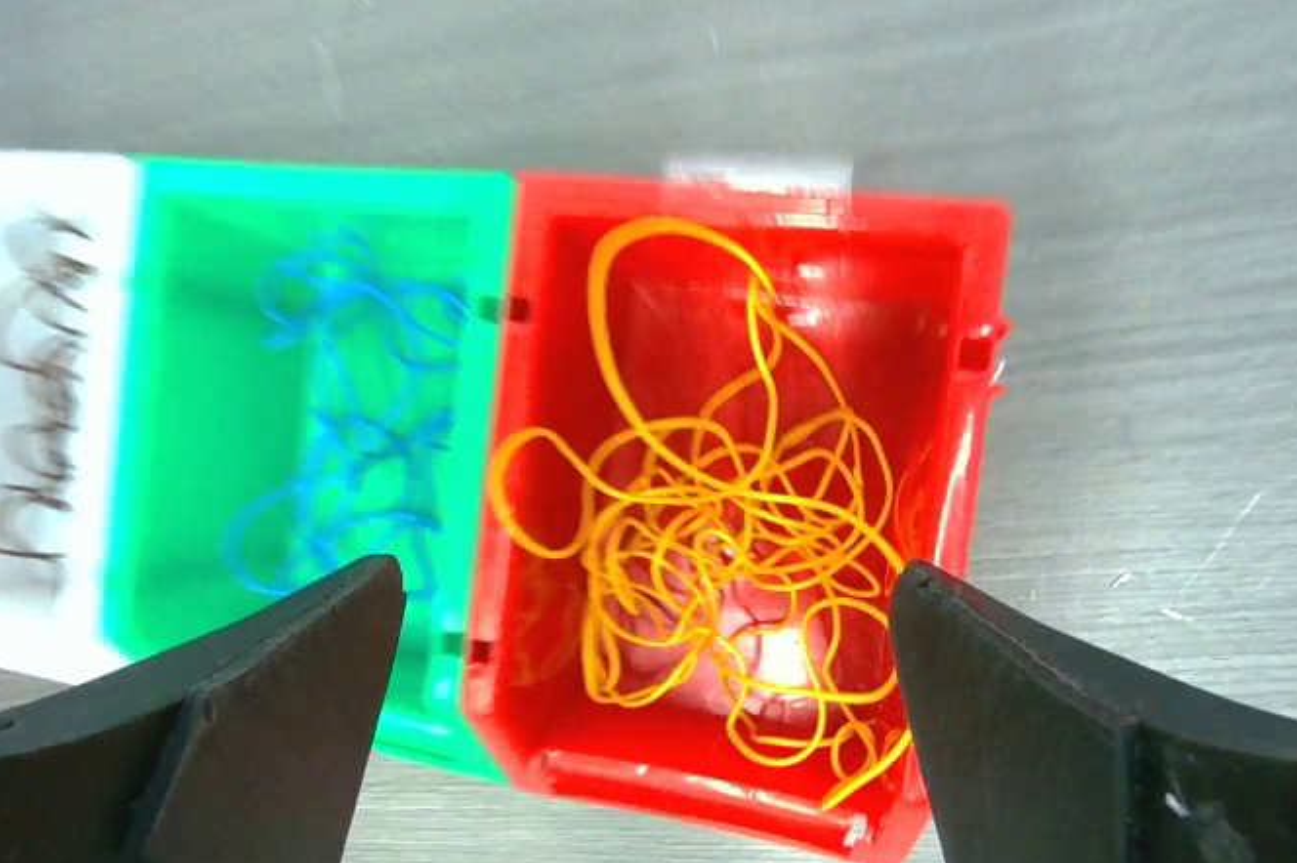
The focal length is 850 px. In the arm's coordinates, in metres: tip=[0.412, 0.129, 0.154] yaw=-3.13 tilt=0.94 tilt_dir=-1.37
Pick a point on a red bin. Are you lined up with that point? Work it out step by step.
Red bin: at (881, 260)
Going straight down, the gripper lands at: (740, 546)
Gap right in the picture ≈ 0.044 m
Gap up in the picture ≈ 0.077 m
Picture right, in the arm's axes = (cos(yaw), sin(yaw)) = (cos(-3.13), sin(-3.13)) = (-1.000, -0.012)
Picture up, in the arm's axes = (-sin(yaw), cos(yaw)) = (0.012, -1.000)
Move = gap right * picture right + gap up * picture up = 0.044 * (-1.000, -0.012) + 0.077 * (0.012, -1.000) = (-0.043, -0.078) m
Target = tip + move = (0.412, 0.129) + (-0.043, -0.078) = (0.369, 0.051) m
Distance to move = sqrt((-0.043)^2 + (-0.078)^2) = 0.089 m
Lined up (within 0.02 m)? 0.089 >= 0.02, so no
